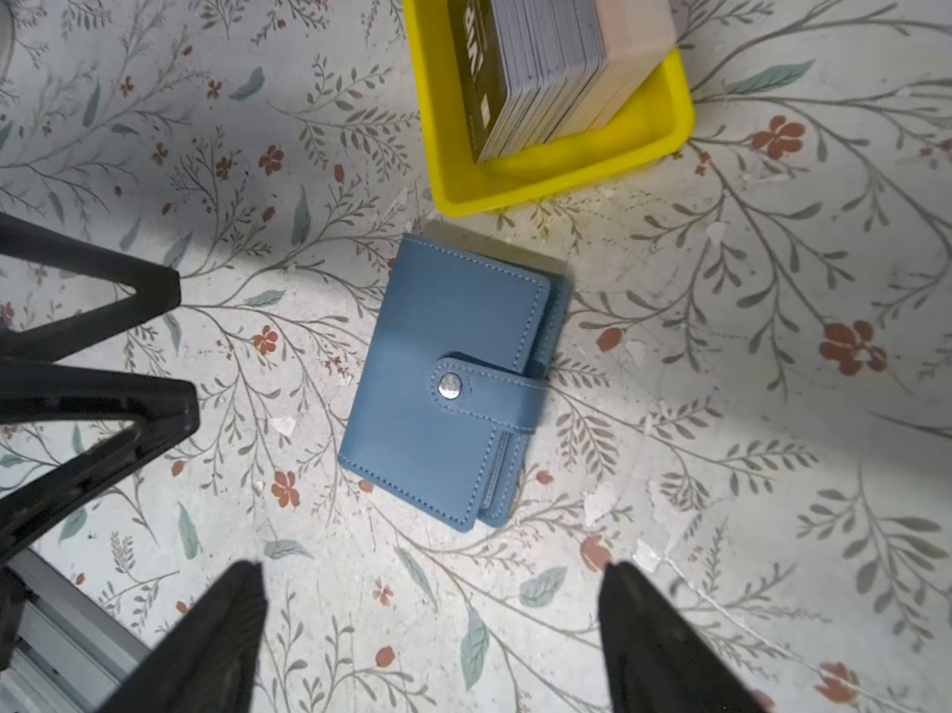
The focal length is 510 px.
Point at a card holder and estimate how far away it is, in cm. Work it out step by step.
Location: (471, 316)
Edges: (366, 361), (540, 411)
Span in the image = √((540 - 366)² + (411 - 361)²) = 181 px
Physical span ≈ 8.0 cm
Depth = focal length · physical span / span in the image = 510 · 8.0 / 181 = 22.5 cm
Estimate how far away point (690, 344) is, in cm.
19.6
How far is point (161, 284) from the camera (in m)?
0.191
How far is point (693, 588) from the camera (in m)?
0.187
